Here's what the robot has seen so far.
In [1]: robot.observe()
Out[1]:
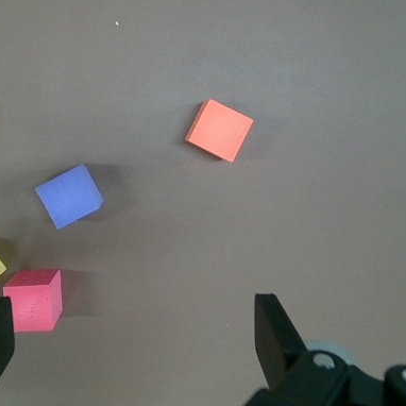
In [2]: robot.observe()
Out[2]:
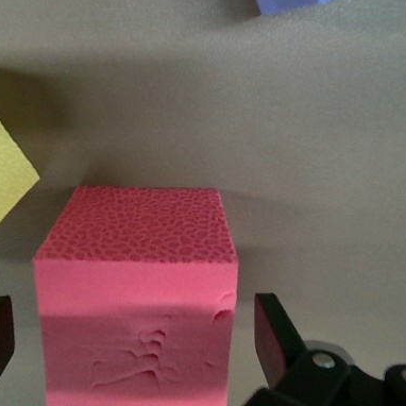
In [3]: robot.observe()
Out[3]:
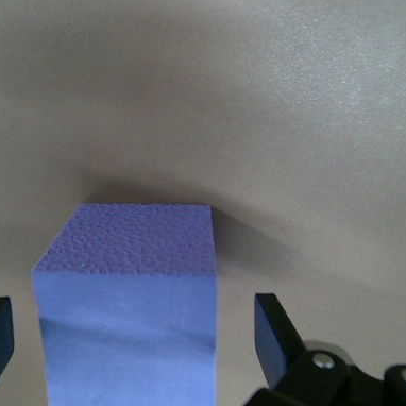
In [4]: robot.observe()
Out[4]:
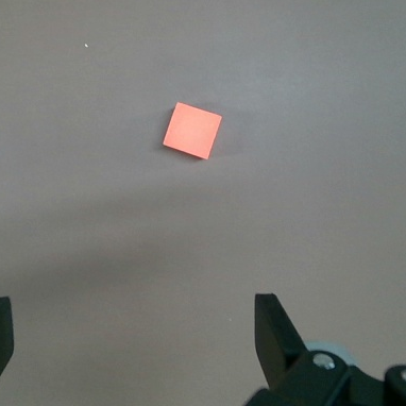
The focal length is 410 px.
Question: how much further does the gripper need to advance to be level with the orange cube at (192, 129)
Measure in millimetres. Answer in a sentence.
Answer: The along-axis distance from the fingertips to the orange cube at (192, 129) works out to 383 millimetres.

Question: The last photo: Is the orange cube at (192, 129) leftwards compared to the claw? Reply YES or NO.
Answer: NO.

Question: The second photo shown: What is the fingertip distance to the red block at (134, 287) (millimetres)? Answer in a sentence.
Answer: The gap from the gripper tips to the red block at (134, 287) is around 45 millimetres.

